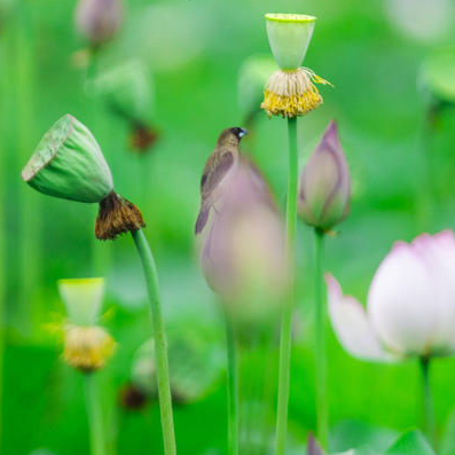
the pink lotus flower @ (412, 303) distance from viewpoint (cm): 134
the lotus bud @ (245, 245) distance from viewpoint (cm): 106
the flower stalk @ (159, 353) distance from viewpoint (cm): 123
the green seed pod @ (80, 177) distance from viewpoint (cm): 122
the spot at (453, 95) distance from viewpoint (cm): 182
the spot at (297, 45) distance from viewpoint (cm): 121
